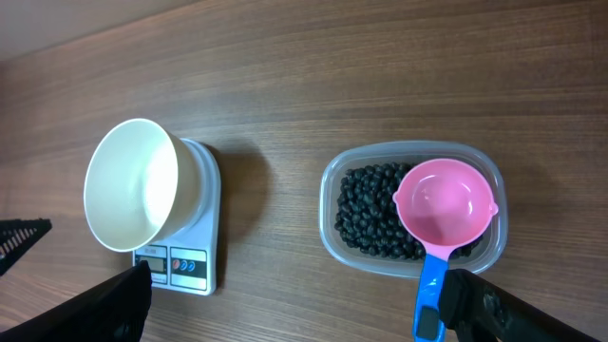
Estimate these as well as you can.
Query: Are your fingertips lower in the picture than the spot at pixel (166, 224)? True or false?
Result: True.
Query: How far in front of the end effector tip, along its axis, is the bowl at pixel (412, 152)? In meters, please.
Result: The along-axis distance from the fingertips to the bowl at pixel (412, 152) works out to 0.197 meters.
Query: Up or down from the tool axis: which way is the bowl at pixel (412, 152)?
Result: To aim directly at the bowl at pixel (412, 152), the end effector must shift, in its own frame, down.
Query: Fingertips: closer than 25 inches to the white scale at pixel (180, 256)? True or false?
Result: true
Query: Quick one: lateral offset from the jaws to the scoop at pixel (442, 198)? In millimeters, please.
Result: With respect to the gripper tips, the lateral displacement of the scoop at pixel (442, 198) is 127 millimeters to the right.
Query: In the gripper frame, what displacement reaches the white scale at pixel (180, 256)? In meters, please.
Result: In the gripper's frame, the offset from the fingertips to the white scale at pixel (180, 256) is 0.172 meters to the left, 0.220 meters down and 0.271 meters forward.
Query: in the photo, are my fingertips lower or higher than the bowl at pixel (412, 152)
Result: In the photo, the fingertips appear lower than the bowl at pixel (412, 152).
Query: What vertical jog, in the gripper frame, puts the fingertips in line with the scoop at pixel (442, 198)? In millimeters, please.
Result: The TCP, moving up or down in gripper coordinates to center on the scoop at pixel (442, 198), needs to go 67 millimeters down.
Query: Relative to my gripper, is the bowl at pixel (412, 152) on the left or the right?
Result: The side of the gripper that the bowl at pixel (412, 152) is on is the right.
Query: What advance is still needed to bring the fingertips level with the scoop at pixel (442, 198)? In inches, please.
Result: Projected onto the approach axis, the distance from the fingertips to the scoop at pixel (442, 198) comes to 6.8 inches.
